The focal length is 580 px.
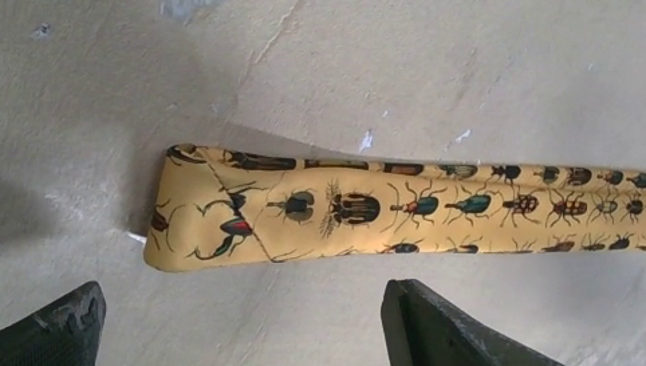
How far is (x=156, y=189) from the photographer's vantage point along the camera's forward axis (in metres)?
0.172

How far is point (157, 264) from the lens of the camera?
164 mm

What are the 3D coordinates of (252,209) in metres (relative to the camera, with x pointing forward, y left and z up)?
(0.175, 0.022, -0.008)

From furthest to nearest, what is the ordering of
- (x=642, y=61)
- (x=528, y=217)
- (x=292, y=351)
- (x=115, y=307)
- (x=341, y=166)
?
(x=642, y=61), (x=528, y=217), (x=292, y=351), (x=341, y=166), (x=115, y=307)

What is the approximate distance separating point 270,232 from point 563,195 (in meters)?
0.178

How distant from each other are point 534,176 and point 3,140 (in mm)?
233

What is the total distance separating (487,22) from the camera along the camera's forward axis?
9.11 inches

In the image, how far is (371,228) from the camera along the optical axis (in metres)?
0.216

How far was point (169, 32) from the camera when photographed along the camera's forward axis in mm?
157

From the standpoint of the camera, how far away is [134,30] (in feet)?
0.496

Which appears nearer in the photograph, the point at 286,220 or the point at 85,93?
the point at 85,93

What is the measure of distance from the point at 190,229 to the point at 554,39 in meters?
0.188

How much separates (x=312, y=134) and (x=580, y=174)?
17.8 cm

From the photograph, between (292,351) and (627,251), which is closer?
(292,351)

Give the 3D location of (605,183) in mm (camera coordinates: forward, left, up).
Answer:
(325, -154, 0)

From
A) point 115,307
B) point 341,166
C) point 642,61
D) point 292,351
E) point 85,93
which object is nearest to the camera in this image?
point 85,93

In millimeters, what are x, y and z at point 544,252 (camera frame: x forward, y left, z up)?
(331, -124, -39)

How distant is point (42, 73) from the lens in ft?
0.463

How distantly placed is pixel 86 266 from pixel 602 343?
1.311ft

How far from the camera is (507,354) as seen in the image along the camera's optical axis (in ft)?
0.320

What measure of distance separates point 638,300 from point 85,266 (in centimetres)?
42.0

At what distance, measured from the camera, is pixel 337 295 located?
0.240m

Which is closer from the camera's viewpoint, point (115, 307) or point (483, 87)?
point (115, 307)
